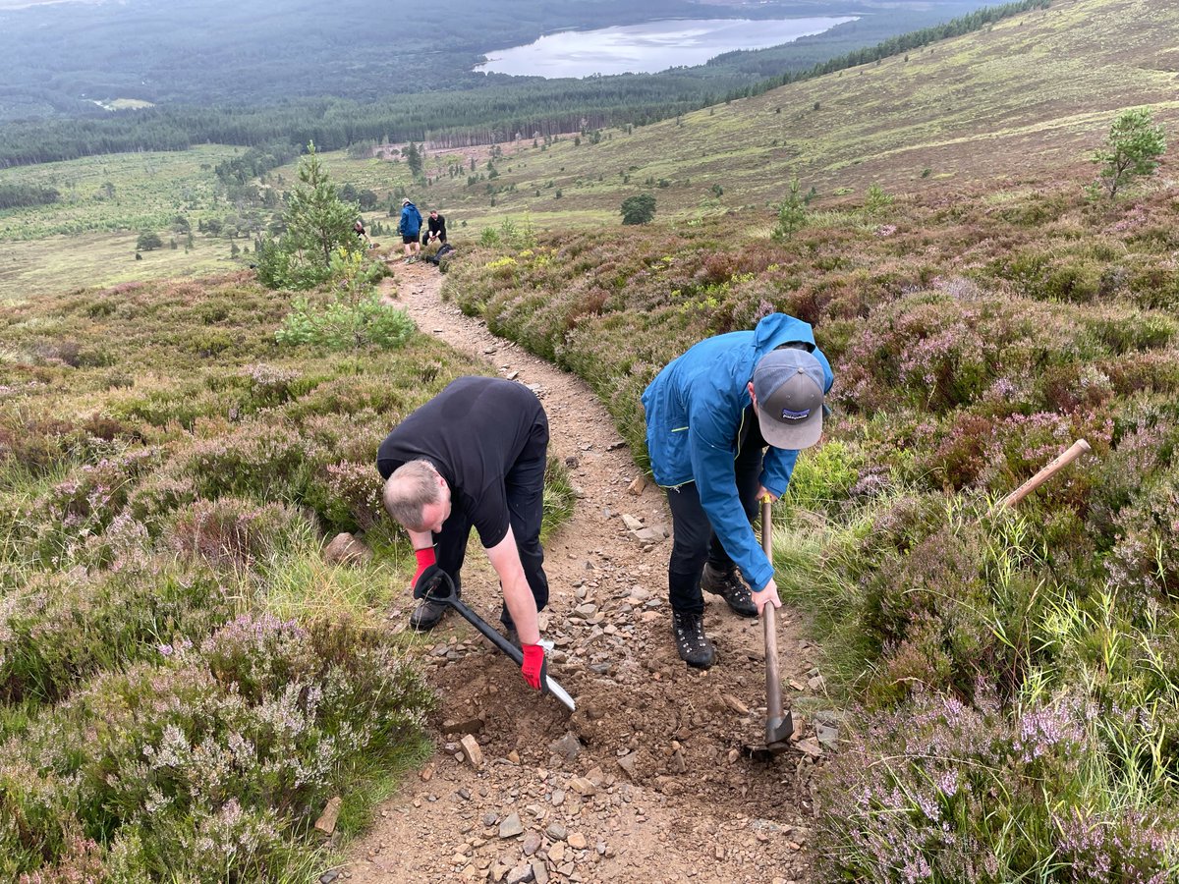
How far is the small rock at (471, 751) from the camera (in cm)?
367.6
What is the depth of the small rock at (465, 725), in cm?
383.8
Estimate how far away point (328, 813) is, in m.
3.080
